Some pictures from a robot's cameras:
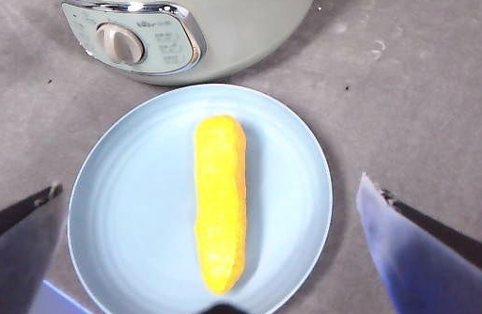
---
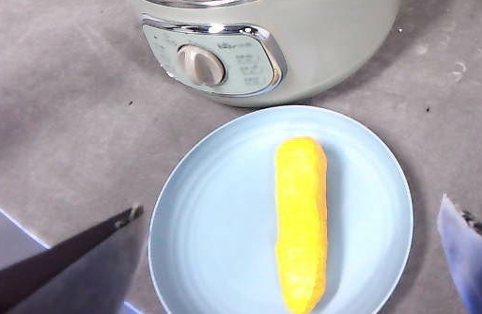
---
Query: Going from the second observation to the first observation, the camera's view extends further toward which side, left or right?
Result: Right
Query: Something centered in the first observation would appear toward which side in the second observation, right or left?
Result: Right
